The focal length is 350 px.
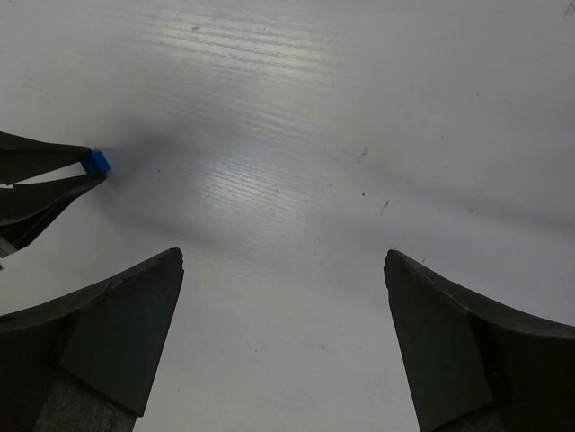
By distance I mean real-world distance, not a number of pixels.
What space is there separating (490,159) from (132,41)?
0.795 ft

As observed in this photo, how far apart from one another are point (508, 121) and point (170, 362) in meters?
0.329

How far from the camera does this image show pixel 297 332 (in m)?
0.274

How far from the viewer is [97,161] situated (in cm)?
27.3

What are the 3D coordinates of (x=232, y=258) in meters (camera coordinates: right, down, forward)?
(-0.048, 0.034, 0.270)

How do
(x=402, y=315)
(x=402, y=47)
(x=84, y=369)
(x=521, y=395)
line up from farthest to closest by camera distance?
(x=402, y=47) → (x=402, y=315) → (x=84, y=369) → (x=521, y=395)

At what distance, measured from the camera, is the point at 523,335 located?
0.061m

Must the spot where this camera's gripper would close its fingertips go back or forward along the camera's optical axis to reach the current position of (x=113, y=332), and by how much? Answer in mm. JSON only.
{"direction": "back", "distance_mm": 54}

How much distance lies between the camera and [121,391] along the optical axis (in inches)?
3.93

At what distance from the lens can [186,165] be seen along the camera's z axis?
257 mm

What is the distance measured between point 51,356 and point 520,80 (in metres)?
0.225

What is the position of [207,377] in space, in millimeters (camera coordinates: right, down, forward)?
(-79, 148, 318)

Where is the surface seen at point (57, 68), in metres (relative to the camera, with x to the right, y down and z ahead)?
(-0.180, -0.110, 0.264)

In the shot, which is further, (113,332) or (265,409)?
(265,409)

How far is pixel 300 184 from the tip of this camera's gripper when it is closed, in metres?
0.095

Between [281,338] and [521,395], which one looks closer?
[521,395]

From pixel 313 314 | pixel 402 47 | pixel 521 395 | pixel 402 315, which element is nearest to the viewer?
pixel 521 395

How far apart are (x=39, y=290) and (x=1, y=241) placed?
170 mm

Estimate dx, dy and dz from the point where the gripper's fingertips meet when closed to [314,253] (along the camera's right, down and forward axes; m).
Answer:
(0.019, 0.009, 0.099)

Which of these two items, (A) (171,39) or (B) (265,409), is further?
(B) (265,409)

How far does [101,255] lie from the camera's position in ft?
1.017

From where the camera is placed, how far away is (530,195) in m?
0.198

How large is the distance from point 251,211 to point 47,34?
0.200 m

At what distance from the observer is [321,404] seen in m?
0.289

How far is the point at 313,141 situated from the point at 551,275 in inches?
6.47

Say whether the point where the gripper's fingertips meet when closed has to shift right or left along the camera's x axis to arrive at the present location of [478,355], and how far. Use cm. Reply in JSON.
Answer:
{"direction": "right", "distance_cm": 4.4}

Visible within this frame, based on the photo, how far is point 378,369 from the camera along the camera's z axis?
263 mm
